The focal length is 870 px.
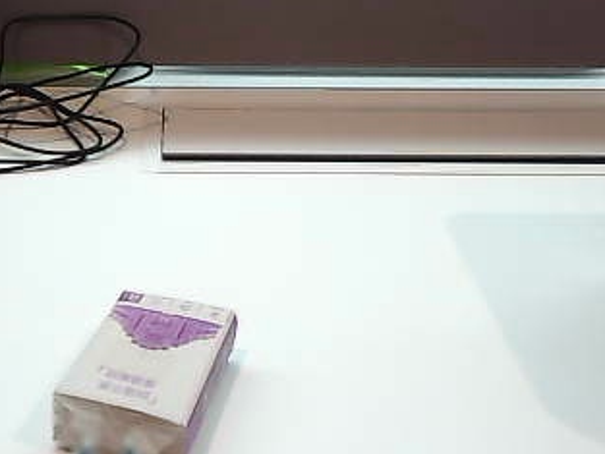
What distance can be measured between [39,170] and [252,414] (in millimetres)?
256

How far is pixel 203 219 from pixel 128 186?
2.46 inches

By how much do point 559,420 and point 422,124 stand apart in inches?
12.16

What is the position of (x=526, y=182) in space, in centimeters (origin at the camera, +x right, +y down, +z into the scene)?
(14.2, -3.0, 58.5)

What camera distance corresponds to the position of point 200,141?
60.6 cm

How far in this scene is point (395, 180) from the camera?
22.63 inches

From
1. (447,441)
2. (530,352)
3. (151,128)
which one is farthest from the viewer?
(151,128)

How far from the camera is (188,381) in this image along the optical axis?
1.128 feet

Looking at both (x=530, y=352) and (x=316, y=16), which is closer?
(x=530, y=352)

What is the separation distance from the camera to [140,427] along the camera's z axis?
1.095 feet

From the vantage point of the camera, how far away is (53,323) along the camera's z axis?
1.357 ft

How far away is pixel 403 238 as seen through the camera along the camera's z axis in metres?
0.510

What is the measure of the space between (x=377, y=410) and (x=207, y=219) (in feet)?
0.569

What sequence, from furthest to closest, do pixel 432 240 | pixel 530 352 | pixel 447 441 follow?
1. pixel 432 240
2. pixel 530 352
3. pixel 447 441

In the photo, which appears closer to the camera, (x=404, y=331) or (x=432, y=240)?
(x=404, y=331)

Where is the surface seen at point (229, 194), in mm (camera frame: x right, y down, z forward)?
(-45, -20, 540)

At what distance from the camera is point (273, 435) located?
364 mm

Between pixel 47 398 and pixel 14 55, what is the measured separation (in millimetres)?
382

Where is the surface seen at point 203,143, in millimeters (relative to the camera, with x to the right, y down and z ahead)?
(-68, -57, 604)

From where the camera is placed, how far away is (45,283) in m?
0.442

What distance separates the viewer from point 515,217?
541mm

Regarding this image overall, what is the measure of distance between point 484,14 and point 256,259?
32.3cm

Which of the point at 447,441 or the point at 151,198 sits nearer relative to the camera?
the point at 447,441
